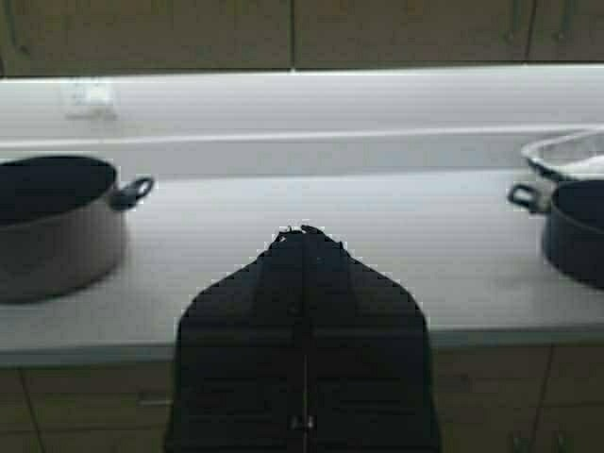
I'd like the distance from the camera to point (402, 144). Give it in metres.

Point (402, 144) sits about 1.211 metres away.

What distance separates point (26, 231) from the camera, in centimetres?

78.7 centimetres or so.

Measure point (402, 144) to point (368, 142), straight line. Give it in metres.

I get 0.071 metres.

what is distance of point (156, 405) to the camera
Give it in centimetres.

Roughly 81.7 centimetres.

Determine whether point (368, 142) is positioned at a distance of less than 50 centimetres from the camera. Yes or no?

no

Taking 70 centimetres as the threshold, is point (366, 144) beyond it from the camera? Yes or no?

yes

